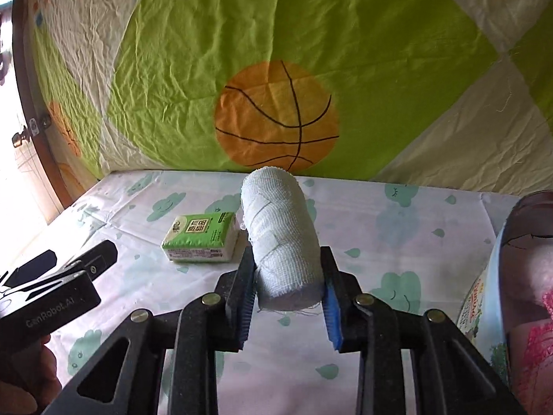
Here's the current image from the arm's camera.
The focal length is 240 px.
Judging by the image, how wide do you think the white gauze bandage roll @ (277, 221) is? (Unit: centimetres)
3.0 cm.
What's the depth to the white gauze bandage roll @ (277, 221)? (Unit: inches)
4.3 in.
